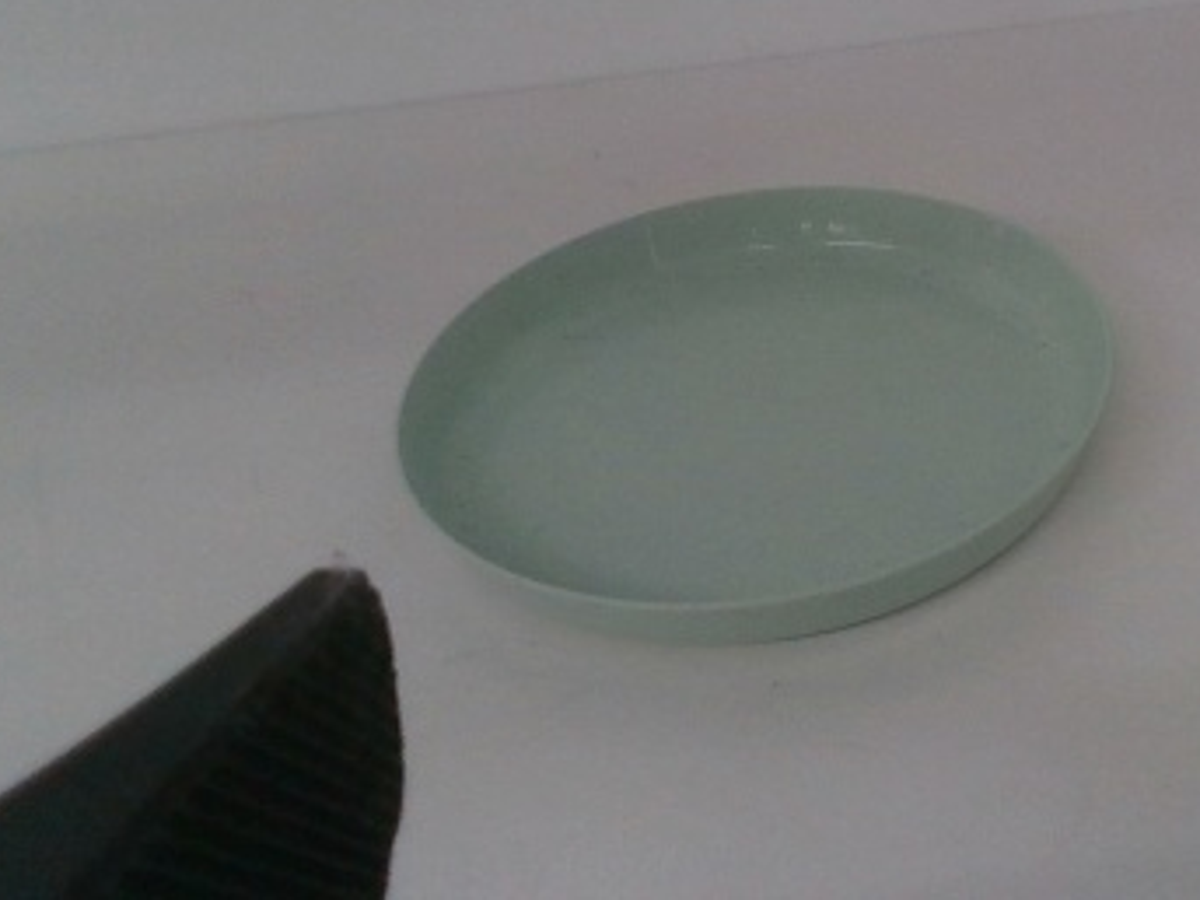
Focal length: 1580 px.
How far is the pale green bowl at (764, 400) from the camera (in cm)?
40.6
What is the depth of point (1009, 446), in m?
0.402
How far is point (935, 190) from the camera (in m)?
0.529
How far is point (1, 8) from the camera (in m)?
0.618
